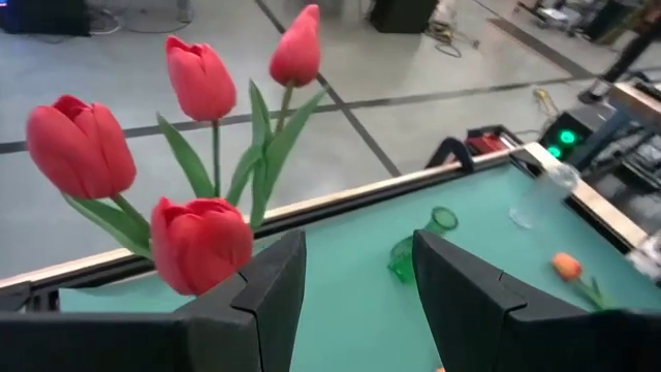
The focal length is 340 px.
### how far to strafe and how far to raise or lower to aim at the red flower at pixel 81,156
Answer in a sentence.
Move 4.3 inches to the left and 0.9 inches up to align with the red flower at pixel 81,156.

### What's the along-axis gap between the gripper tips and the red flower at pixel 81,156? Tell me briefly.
The red flower at pixel 81,156: 1.2 inches.

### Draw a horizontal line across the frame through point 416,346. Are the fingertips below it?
No.

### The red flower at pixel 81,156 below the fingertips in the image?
No.

